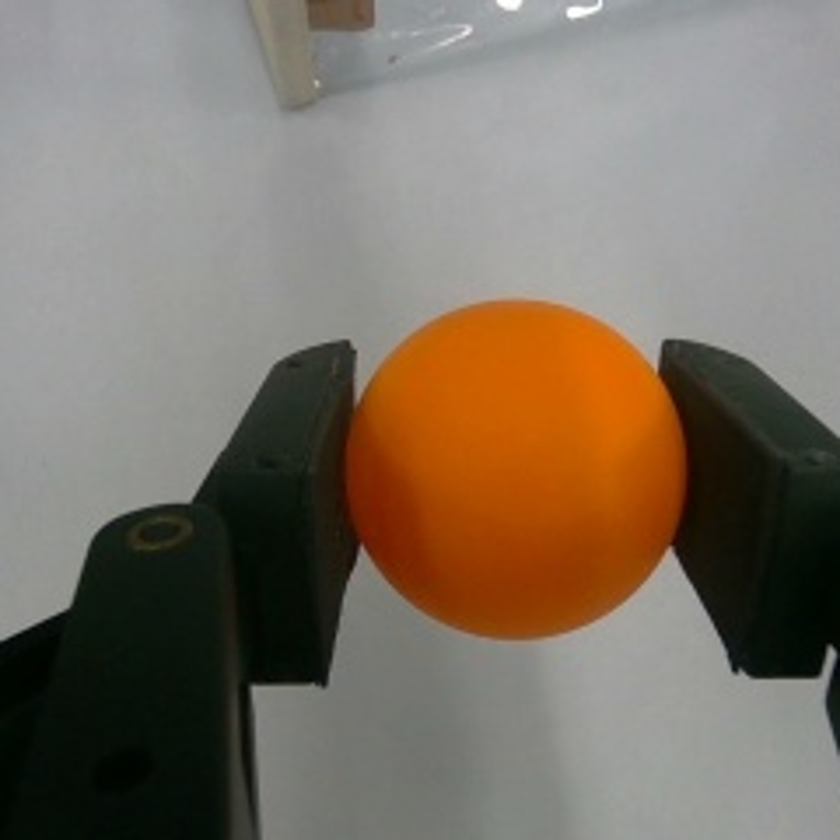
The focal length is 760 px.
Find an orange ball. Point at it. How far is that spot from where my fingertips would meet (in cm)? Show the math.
Where the fingertips would meet: pixel (513, 478), depth ≈ 11.2 cm
Orange ball: pixel (512, 442), depth ≈ 8.7 cm
Ahead = object depth − fingertip depth = 8.7 − 11.2 = -2.5 cm
Right of the fingertips ≈ -0.2 cm
Down from the fingertips ≈ -0.6 cm
Straight-line distance = √(ahead² + right² + down²) = √((-2.5)² + (-0.2)² + (-0.6)²) = 2.6 cm
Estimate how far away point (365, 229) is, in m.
0.220
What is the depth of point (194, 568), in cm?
6.8
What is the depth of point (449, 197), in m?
0.220
